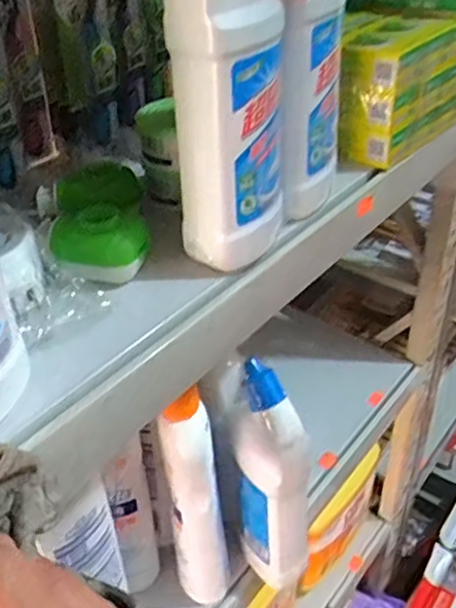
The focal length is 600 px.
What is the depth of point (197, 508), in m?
0.51
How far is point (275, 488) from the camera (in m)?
0.52
